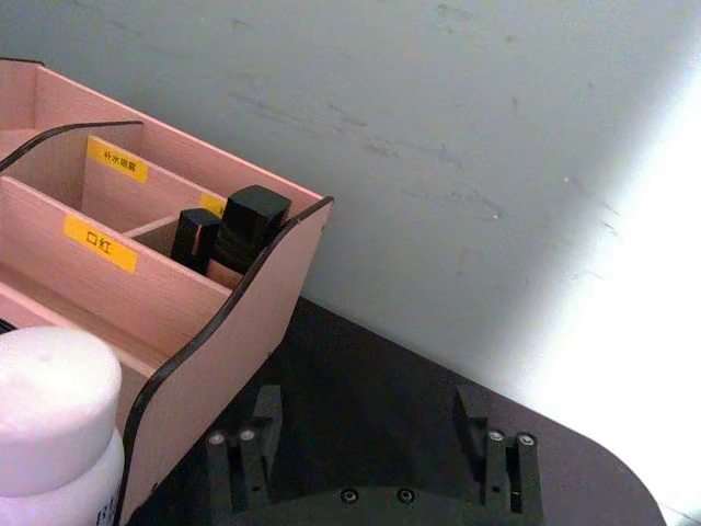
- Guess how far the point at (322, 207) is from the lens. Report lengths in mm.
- 297 mm
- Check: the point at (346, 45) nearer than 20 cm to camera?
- no
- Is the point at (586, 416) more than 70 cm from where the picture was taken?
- no
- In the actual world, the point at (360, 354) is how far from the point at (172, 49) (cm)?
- 34.0 cm
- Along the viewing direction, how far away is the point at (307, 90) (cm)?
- 38.7 cm
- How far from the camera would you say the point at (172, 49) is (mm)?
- 409 mm
